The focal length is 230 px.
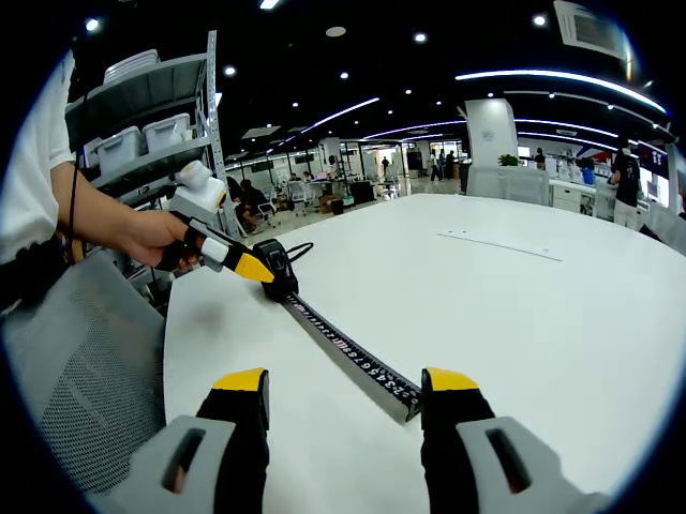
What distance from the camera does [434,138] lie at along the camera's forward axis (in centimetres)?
489.9

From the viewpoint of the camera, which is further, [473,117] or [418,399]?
[473,117]

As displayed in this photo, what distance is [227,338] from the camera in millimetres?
253

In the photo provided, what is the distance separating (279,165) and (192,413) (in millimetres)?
5982

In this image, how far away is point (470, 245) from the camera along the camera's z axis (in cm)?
40.3

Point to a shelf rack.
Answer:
(162,157)

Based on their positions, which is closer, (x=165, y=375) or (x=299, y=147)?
(x=165, y=375)

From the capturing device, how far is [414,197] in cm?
101.4

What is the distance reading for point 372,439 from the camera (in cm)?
12.4

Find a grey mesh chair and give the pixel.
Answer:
[87,363]

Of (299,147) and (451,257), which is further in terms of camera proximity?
(299,147)

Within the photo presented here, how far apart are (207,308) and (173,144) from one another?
43.79 inches

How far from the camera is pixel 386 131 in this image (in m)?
5.11

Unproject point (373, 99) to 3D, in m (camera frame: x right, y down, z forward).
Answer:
(0.594, -3.623, 3.975)

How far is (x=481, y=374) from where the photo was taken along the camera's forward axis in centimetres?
15.3

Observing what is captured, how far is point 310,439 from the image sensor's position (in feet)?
0.42

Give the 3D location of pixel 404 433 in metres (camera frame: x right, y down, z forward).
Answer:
(0.041, 0.119, 0.124)

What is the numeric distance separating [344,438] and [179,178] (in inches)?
13.54
